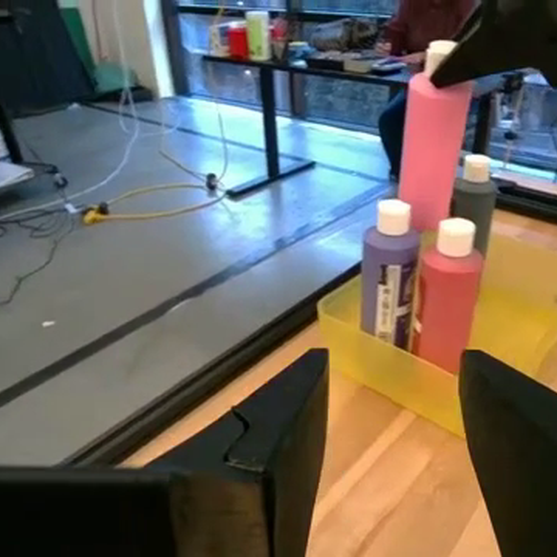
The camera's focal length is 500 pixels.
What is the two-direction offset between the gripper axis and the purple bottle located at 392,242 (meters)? You'd move 0.026 meters to the right and 0.054 meters down.
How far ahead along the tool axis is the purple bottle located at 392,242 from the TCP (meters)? Something like 0.304 meters.
